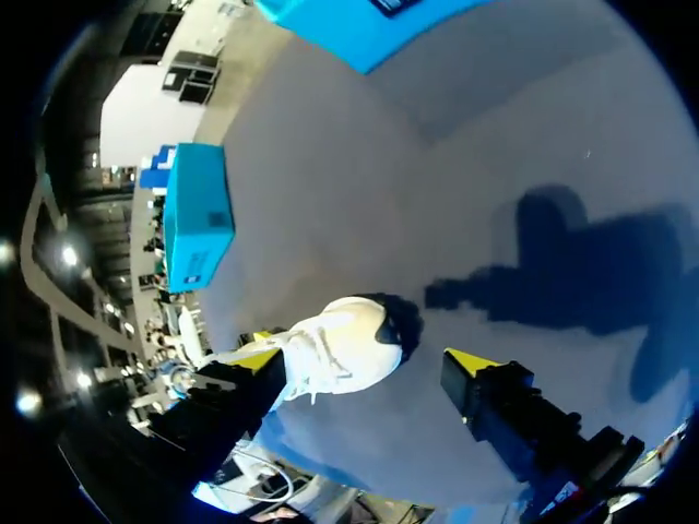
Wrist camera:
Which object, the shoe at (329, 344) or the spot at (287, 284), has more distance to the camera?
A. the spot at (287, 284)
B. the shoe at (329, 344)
A. the spot at (287, 284)
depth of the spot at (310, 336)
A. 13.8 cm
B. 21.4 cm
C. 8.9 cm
B. 21.4 cm
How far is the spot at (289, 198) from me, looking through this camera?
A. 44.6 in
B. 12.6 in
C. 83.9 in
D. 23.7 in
B. 12.6 in
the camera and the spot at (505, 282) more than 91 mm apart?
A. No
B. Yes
B. Yes
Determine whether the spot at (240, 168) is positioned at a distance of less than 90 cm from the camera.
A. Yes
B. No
A. Yes
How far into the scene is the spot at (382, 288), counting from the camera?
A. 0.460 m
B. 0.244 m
B. 0.244 m
